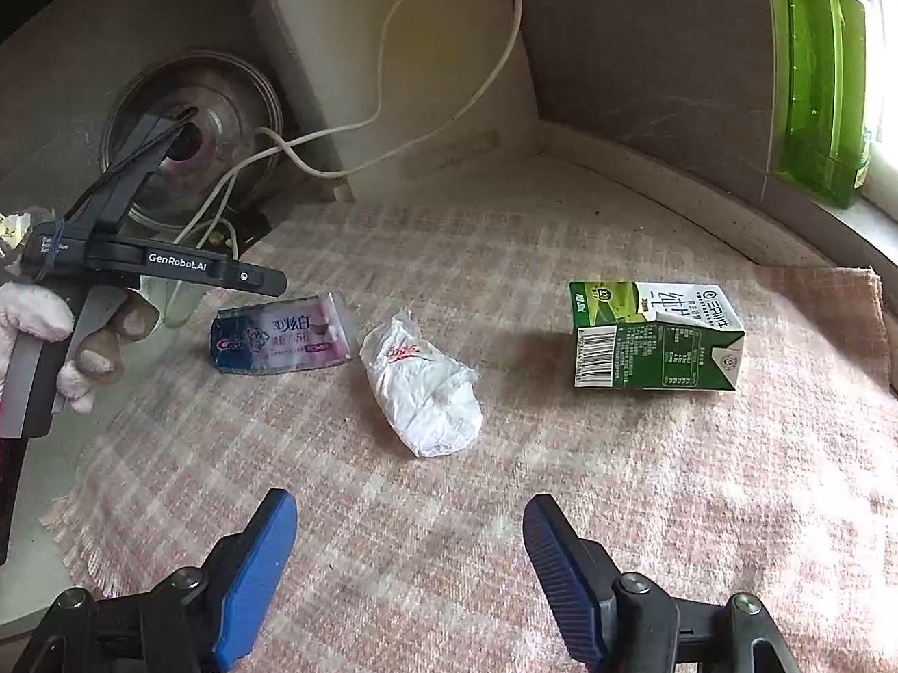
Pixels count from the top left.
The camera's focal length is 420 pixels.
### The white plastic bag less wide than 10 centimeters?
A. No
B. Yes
B. Yes

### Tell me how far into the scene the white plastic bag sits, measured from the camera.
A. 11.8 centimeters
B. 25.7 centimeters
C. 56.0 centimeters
B. 25.7 centimeters

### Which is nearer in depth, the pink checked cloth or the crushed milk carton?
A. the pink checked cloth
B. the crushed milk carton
A. the pink checked cloth

